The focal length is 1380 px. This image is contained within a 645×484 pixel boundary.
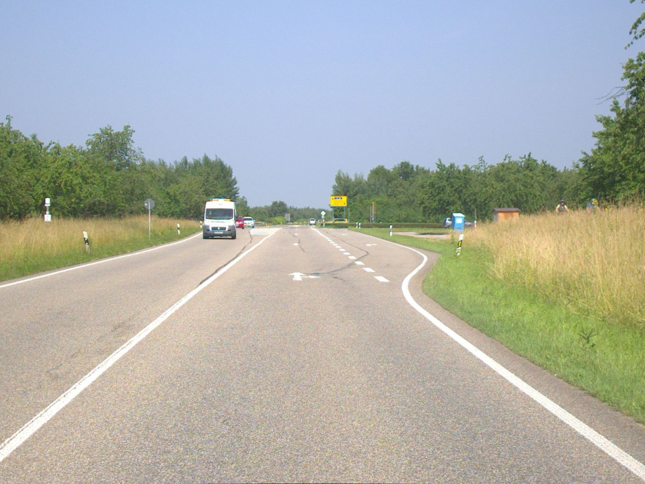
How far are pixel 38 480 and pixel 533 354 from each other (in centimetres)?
827

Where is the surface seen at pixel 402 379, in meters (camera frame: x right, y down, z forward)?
(0.76, 1.29, 13.08)

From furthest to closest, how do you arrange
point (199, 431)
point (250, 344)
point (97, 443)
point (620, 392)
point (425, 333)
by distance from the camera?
point (425, 333) > point (250, 344) > point (620, 392) > point (199, 431) > point (97, 443)

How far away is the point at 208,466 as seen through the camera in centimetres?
847

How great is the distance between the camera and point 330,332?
720 inches

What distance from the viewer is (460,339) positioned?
17403mm

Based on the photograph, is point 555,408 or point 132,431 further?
point 555,408

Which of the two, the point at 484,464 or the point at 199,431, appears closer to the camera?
the point at 484,464

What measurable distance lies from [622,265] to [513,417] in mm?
13308

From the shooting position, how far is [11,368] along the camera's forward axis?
1356cm

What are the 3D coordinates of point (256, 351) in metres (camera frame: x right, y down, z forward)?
(-0.74, 1.22, 15.59)

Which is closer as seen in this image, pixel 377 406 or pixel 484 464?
pixel 484 464

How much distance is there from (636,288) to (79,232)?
3464 centimetres

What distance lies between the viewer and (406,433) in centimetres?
980

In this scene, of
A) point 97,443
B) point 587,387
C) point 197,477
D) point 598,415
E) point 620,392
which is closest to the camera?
point 197,477

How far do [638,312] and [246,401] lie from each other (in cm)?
959

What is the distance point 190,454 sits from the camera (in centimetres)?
881

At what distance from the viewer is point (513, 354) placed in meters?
15.5

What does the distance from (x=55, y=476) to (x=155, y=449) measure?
40.9 inches

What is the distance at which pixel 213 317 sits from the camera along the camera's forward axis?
2039cm

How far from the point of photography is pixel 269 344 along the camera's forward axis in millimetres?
16325

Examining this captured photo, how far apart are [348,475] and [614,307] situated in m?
14.0

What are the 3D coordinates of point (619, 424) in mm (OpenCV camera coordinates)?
(2211, 1354, 10328)
